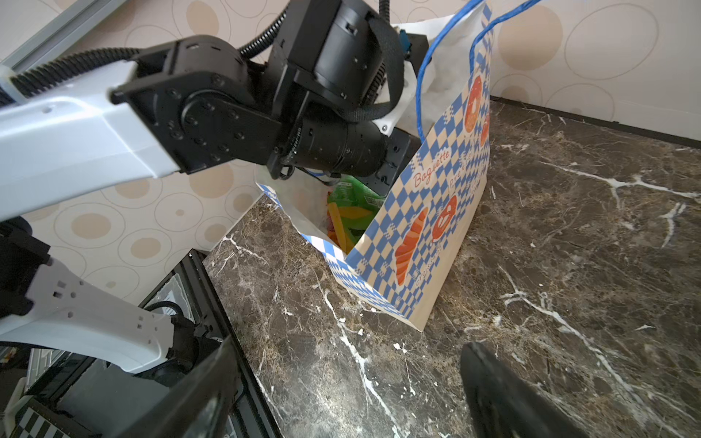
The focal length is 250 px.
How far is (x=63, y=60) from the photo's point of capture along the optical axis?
14.0 centimetres

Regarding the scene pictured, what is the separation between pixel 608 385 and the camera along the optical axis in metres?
0.275

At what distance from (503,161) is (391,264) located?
359 mm

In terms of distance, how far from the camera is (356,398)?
14.37 inches

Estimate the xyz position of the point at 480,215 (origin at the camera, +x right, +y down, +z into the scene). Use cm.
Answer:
(22.4, -0.1, 42.1)

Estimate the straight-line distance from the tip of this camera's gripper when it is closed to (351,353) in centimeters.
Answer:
34.1

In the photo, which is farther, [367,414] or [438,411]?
[367,414]

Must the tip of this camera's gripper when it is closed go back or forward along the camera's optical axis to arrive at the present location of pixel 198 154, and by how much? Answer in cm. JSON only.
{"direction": "forward", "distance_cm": 6.0}

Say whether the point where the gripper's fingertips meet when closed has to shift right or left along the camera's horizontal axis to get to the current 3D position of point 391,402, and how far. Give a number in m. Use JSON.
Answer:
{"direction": "right", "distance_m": 0.059}

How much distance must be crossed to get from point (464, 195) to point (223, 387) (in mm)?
300

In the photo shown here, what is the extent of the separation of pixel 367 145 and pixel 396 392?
1.065ft

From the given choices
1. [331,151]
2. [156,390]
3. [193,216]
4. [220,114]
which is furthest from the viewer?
[193,216]

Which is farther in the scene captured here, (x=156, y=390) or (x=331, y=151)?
(x=156, y=390)

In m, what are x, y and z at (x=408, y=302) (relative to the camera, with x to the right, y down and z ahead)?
(0.067, 0.092, 0.281)

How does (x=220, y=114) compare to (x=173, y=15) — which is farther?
(x=173, y=15)

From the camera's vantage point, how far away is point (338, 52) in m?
0.152

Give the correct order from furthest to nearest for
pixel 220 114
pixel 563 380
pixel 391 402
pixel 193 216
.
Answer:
pixel 193 216, pixel 391 402, pixel 563 380, pixel 220 114

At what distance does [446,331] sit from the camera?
35.9cm

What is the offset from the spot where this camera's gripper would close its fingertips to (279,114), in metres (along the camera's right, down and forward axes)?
(-0.046, -0.114, 0.069)

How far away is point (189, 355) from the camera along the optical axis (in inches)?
16.10

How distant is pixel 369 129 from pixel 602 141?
0.435m

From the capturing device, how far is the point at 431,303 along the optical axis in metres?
0.351

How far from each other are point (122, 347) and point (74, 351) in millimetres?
42

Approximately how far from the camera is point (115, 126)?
0.132 m

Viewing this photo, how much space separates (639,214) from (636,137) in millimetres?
133

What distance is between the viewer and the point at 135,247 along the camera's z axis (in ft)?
1.930

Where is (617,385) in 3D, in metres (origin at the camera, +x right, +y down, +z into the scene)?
(0.297, 0.176, 0.272)
